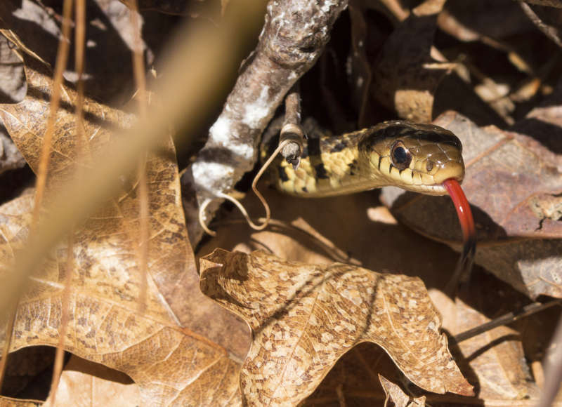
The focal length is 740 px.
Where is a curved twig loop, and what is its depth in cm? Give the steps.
Location: (238, 202)
Endpoints: (206, 233), (293, 142)
Size in the image = √((293 - 206)² + (233 - 142)²) = 126 px
Actual size ≈ 2.4 cm
Depth = focal length · actual size / size in the image = 740 · 2.4 / 126 = 14.1 cm
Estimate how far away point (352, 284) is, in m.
0.133
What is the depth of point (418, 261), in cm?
15.9
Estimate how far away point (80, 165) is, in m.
0.132
